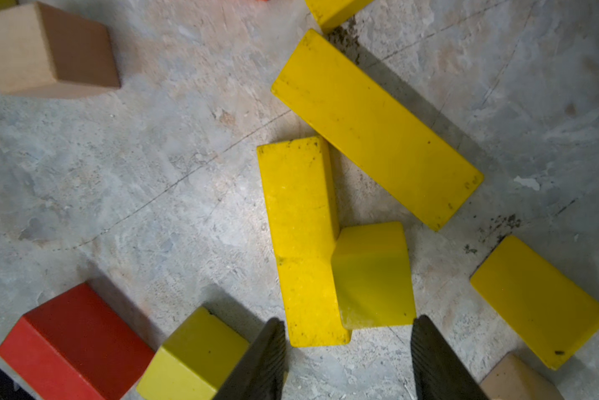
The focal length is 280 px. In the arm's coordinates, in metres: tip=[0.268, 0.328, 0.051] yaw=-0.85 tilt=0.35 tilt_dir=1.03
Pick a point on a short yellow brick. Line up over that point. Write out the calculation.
Short yellow brick: pixel (369, 258)
Spot straight below the gripper: (345, 301)
Gap right in the image ≈ 0.009 m
Gap up in the image ≈ 0.018 m
Image right, in the arm's axes = (cos(yaw), sin(yaw)) = (cos(-0.85), sin(-0.85)) = (0.660, -0.751)
Image up, in the arm's axes = (-sin(yaw), cos(yaw)) = (0.751, 0.660)
Move = gap right × image right + gap up × image up = 0.009 × (0.660, -0.751) + 0.018 × (0.751, 0.660) = (0.019, 0.005) m
Goal = tip + move = (0.268, 0.328) + (0.019, 0.005) = (0.287, 0.333) m
Distance to move = √(0.019² + 0.005²) = 0.01965 m
Lined up to begin with (within 0.02 m)? 0.01965 < 0.02, so yes
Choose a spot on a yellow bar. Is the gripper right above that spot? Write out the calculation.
Yellow bar: pixel (322, 85)
Spot straight below the gripper: (345, 301)
Gap right in the image ≈ -0.012 m
Gap up in the image ≈ 0.079 m
Image right, in the arm's axes = (cos(yaw), sin(yaw)) = (cos(-0.85), sin(-0.85)) = (0.660, -0.751)
Image up, in the arm's axes = (-sin(yaw), cos(yaw)) = (0.751, 0.660)
Move = gap right × image right + gap up × image up = -0.012 × (0.660, -0.751) + 0.079 × (0.751, 0.660) = (0.051, 0.061) m
Goal = tip + move = (0.268, 0.328) + (0.051, 0.061) = (0.319, 0.389) m
Distance to move = √(0.051² + 0.061²) = 0.080 m
Lined up (within 0.02 m)? 0.080 ≥ 0.02, so no
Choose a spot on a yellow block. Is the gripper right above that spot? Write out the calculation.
Yellow block: pixel (539, 302)
Spot straight below the gripper: (345, 301)
Gap right in the image ≈ 0.077 m
Gap up in the image ≈ 0.000 m
Image right, in the arm's axes = (cos(yaw), sin(yaw)) = (cos(-0.85), sin(-0.85)) = (0.660, -0.751)
Image up, in the arm's axes = (-sin(yaw), cos(yaw)) = (0.751, 0.660)
Move = gap right × image right + gap up × image up = 0.077 × (0.660, -0.751) + 0.000 × (0.751, 0.660) = (0.051, -0.058) m
Goal = tip + move = (0.268, 0.328) + (0.051, -0.058) = (0.319, 0.270) m
Distance to move = √(0.051² + (-0.058)²) = 0.077 m
Lined up (within 0.02 m)? 0.077 ≥ 0.02, so no
